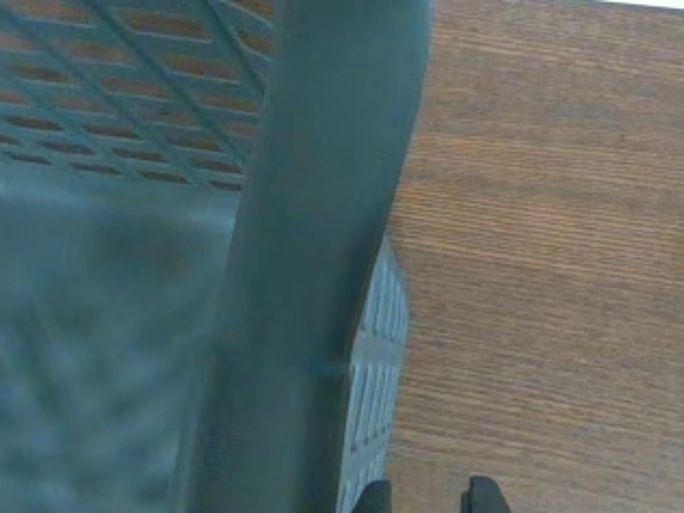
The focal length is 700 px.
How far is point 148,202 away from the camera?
367 mm

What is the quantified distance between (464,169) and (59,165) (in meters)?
0.201

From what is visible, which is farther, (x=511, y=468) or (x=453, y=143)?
(x=453, y=143)

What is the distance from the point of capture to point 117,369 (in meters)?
0.355

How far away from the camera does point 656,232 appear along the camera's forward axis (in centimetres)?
33.3

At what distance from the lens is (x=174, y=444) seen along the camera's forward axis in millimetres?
340

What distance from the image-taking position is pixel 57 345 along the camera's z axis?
1.195 ft

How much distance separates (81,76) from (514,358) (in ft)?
0.735

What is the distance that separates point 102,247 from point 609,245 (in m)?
0.253

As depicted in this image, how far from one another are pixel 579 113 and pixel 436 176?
0.268ft

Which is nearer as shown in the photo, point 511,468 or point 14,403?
point 511,468

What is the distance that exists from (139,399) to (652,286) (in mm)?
254

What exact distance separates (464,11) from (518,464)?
0.241 meters

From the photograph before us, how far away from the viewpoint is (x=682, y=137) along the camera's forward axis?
1.107 feet

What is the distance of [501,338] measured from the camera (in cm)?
34.4

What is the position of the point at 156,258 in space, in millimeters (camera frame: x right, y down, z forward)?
(-90, 1, 363)

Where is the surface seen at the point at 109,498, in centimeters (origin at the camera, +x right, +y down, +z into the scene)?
(-10.6, 11.3, 34.2)

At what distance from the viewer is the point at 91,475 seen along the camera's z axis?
34.7 centimetres

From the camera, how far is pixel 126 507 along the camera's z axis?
0.340 metres

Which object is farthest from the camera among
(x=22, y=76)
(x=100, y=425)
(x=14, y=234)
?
(x=14, y=234)

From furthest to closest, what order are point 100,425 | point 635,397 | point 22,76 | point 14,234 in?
point 14,234 → point 100,425 → point 635,397 → point 22,76

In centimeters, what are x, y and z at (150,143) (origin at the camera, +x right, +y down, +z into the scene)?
(-7.9, -4.7, 30.8)

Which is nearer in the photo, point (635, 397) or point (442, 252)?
point (635, 397)
